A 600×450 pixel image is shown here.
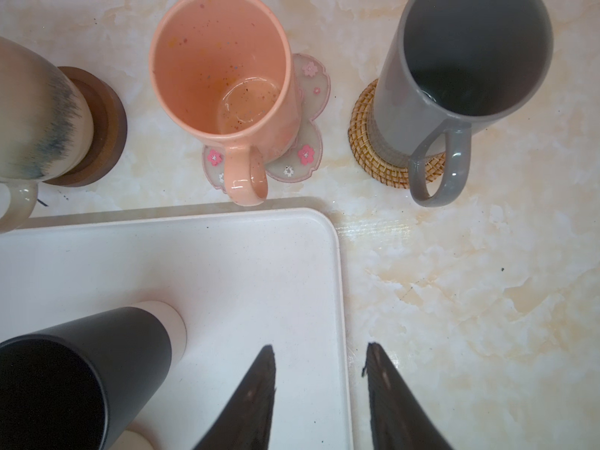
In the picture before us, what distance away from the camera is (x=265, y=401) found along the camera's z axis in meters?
0.08

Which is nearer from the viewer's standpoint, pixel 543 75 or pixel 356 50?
pixel 543 75

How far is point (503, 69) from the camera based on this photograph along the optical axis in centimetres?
14.8

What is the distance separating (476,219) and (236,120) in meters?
0.25

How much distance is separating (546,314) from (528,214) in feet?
0.30

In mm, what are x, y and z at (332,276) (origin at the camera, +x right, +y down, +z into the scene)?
(33, 46, 243)

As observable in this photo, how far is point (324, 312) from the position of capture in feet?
0.80

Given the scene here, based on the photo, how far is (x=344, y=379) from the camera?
23.8 centimetres

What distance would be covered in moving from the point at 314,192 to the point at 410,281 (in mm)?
123

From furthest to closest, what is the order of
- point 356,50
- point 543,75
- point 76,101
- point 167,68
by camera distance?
point 356,50, point 76,101, point 167,68, point 543,75

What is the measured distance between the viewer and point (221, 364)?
252mm

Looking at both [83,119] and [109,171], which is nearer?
[83,119]

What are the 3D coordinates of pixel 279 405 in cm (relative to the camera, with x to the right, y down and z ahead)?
(-1.8, 16.0, 24.7)

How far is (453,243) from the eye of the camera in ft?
0.77

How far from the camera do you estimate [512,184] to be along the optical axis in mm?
230

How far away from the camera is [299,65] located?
25.0 cm

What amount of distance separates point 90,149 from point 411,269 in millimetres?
323
